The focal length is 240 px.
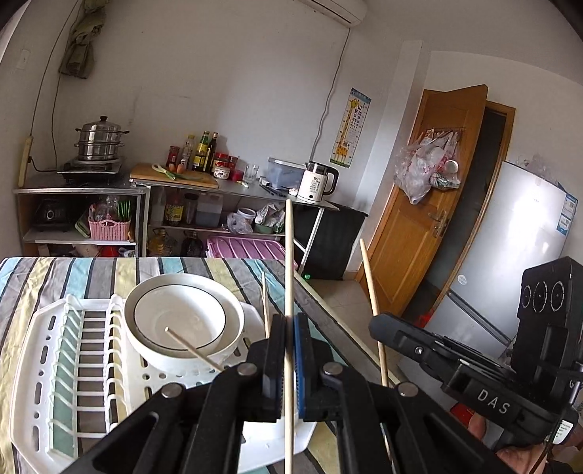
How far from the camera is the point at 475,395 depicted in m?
0.07

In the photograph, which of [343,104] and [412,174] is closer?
[412,174]

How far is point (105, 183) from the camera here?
0.85m

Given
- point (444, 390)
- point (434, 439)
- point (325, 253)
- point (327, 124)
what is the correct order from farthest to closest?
1. point (325, 253)
2. point (327, 124)
3. point (444, 390)
4. point (434, 439)

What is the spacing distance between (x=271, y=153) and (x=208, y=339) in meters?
1.54

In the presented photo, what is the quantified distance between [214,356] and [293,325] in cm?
15.6

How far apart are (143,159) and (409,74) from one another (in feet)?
7.25

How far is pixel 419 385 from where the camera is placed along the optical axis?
1.09 metres

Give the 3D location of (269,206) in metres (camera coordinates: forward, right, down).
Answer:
(1.557, -0.138, -0.195)

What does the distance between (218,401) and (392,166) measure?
2.16 metres

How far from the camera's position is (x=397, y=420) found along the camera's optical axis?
0.186ft

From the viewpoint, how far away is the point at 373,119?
189.0 cm

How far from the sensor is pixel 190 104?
1.24m

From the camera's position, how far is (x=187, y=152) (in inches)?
52.64

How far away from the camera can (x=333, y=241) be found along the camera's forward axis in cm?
199.7

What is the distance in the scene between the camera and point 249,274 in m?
0.54

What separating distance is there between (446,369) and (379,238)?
2118mm

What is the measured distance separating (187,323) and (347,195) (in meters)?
2.00

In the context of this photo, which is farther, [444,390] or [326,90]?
[326,90]

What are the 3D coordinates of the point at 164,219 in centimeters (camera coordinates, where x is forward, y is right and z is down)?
(134.2, -76.9, -11.7)

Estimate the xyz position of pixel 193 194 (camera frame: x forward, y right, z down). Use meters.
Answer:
(1.416, -0.609, -0.271)

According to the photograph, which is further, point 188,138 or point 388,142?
point 388,142

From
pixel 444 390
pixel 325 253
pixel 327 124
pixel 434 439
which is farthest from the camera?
pixel 325 253
